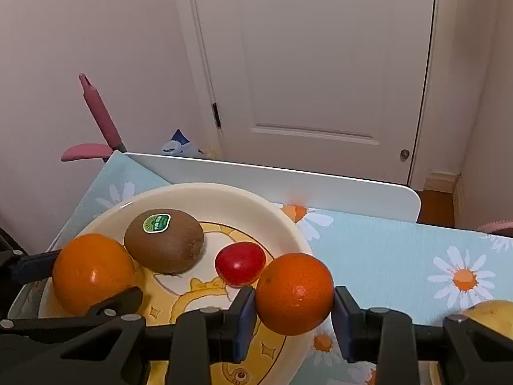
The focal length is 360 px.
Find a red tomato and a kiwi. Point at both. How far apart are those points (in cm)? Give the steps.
Red tomato: at (239, 262), depth ≈ 23.4 cm
Kiwi: at (165, 240), depth ≈ 23.6 cm
Gap across the image ≈ 5.4 cm
Depth gap = 23.6 - 23.4 = 0.2 cm
Straight-line distance = √(gap across the image² + depth gap²) = √(5.4² + 0.2²) = 5.4 cm
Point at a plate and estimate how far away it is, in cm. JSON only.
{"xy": [231, 214], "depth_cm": 27.6}
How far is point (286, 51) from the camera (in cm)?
108.3
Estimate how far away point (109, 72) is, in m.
0.817
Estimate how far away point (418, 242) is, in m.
0.267
